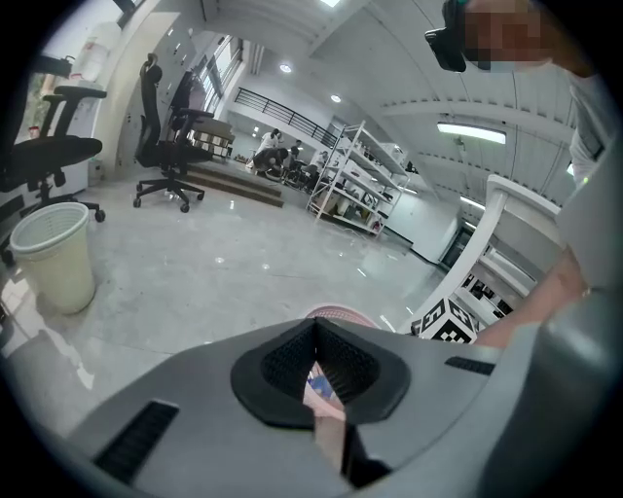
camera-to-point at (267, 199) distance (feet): 7.1
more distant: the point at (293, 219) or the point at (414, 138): point at (414, 138)
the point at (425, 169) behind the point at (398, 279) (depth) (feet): 7.5
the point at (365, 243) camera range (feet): 8.7
